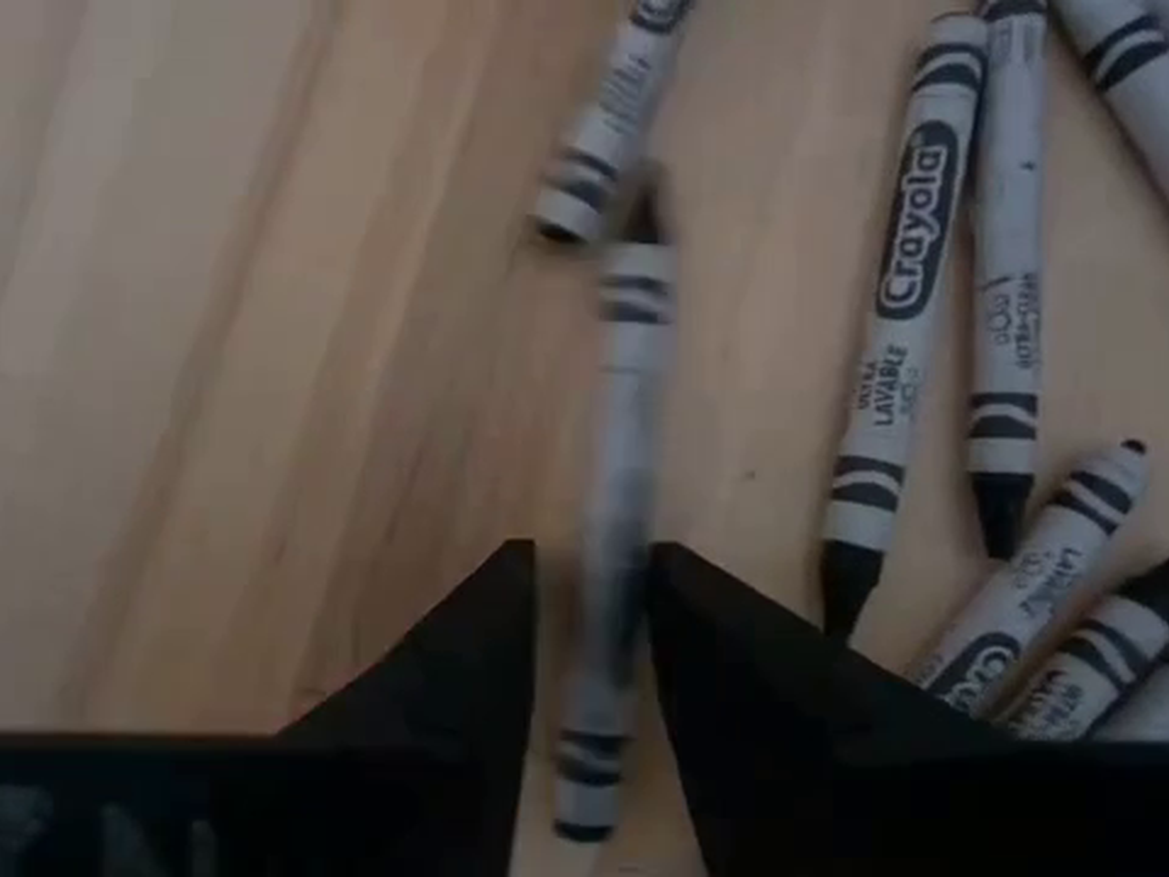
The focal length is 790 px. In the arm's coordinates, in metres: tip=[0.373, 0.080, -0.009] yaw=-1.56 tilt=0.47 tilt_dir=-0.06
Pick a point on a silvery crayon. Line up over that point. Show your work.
Silvery crayon: pixel (1119, 641)
Where the gripper would land: (599, 583)
Error right in the picture ≈ 0.065 m
Error up in the picture ≈ -0.007 m
Picture right, in the arm's axes = (cos(yaw), sin(yaw)) = (cos(-1.56), sin(-1.56)) = (0.011, -1.000)
Picture up, in the arm's axes = (-sin(yaw), cos(yaw)) = (1.000, 0.011)
Move = error right * picture right + error up * picture up = 0.065 * (0.011, -1.000) + (-0.007) * (1.000, 0.011) = (-0.006, -0.065) m
Goal = tip + move = (0.373, 0.080) + (-0.006, -0.065) = (0.367, 0.015) m
Length of the move = sqrt((-0.006)^2 + (-0.065)^2) = 0.065 m
Already lined up (within 0.02 m)? 0.065 >= 0.02, so no
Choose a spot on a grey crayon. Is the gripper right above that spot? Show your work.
Grey crayon: pixel (1136, 71)
Where the gripper would land: (599, 583)
Error right in the picture ≈ 0.073 m
Error up in the picture ≈ 0.070 m
Picture right, in the arm's axes = (cos(yaw), sin(yaw)) = (cos(-1.56), sin(-1.56)) = (0.011, -1.000)
Picture up, in the arm's axes = (-sin(yaw), cos(yaw)) = (1.000, 0.011)
Move = error right * picture right + error up * picture up = 0.073 * (0.011, -1.000) + 0.070 * (1.000, 0.011) = (0.071, -0.072) m
Goal = tip + move = (0.373, 0.080) + (0.071, -0.072) = (0.444, 0.008) m
Length of the move = sqrt(0.071^2 + (-0.072)^2) = 0.101 m
Lined up (within 0.02 m)? 0.101 >= 0.02, so no
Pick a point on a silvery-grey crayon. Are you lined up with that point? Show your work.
Silvery-grey crayon: pixel (951, 64)
Where the gripper would land: (599, 583)
Error right in the picture ≈ 0.045 m
Error up in the picture ≈ 0.068 m
Picture right, in the arm's axes = (cos(yaw), sin(yaw)) = (cos(-1.56), sin(-1.56)) = (0.011, -1.000)
Picture up, in the arm's axes = (-sin(yaw), cos(yaw)) = (1.000, 0.011)
Move = error right * picture right + error up * picture up = 0.045 * (0.011, -1.000) + 0.068 * (1.000, 0.011) = (0.068, -0.044) m
Goal = tip + move = (0.373, 0.080) + (0.068, -0.044) = (0.441, 0.036) m
Length of the move = sqrt(0.068^2 + (-0.044)^2) = 0.081 m
Lined up (within 0.02 m)? 0.081 >= 0.02, so no
